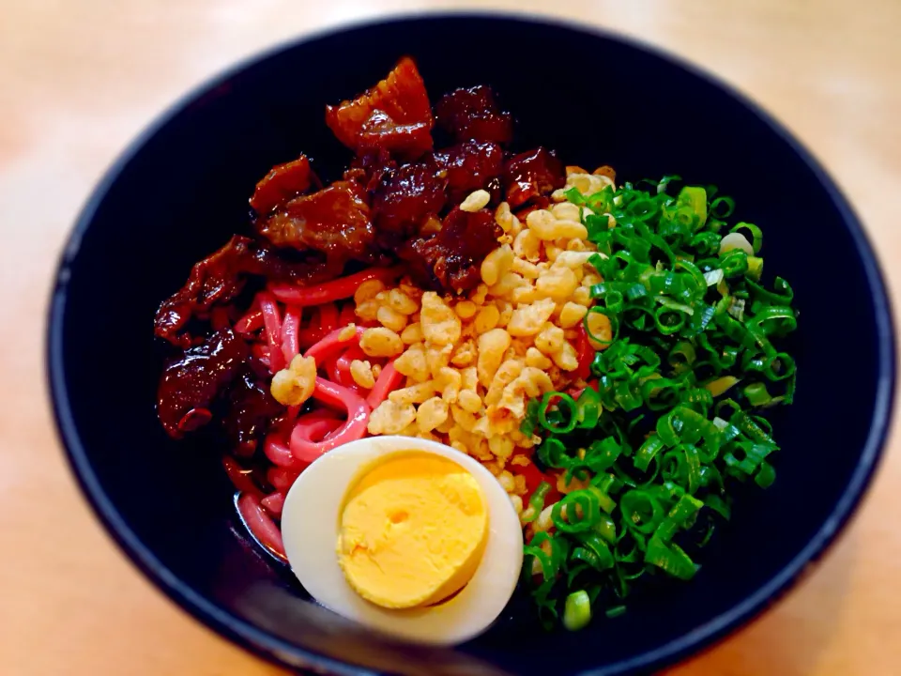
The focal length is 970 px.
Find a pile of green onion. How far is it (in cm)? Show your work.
Position in the image: (658, 398)
Edges: (579, 627), (714, 188)
Span in pixels = √((714 - 579)² + (627 - 188)²) = 459 px
Actual span ≈ 9.6 cm
Depth = focal length × actual span / span in pixels = 970 × 9.6 / 459 = 20.3 cm
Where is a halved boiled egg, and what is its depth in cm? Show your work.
Position in the image: (404, 538)
Edges: (287, 495), (516, 579)
Span in pixels = √((516 - 287)² + (579 - 495)²) = 244 px
Actual span ≈ 4.9 cm
Depth = focal length × actual span / span in pixels = 970 × 4.9 / 244 = 19.5 cm
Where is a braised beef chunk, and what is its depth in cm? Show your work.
Position in the image: (231, 282)
Edges: (154, 319), (321, 253)
Span in pixels = √((321 - 154)² + (319 - 253)²) = 180 px
Actual span ≈ 4.1 cm
Depth = focal length × actual span / span in pixels = 970 × 4.1 / 180 = 22.1 cm
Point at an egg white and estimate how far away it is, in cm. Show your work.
Position in the image: (323, 540)
Edges: (285, 500), (511, 592)
Span in pixels = √((511 - 285)² + (592 - 500)²) = 244 px
Actual span ≈ 5.0 cm
Depth = focal length × actual span / span in pixels = 970 × 5.0 / 244 = 19.9 cm
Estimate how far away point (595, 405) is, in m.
0.201
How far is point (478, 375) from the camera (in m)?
0.209
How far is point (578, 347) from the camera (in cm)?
21.0
